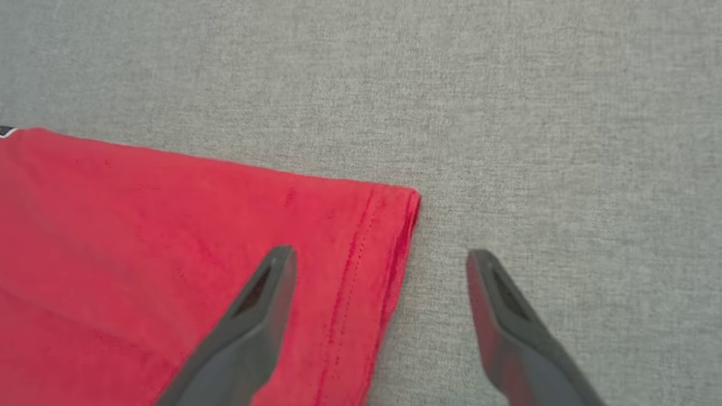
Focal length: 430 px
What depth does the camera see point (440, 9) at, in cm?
20.7

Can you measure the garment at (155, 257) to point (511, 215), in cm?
15.5

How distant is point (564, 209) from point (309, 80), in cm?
12.9

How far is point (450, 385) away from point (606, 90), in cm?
13.5

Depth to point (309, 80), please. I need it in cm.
21.1

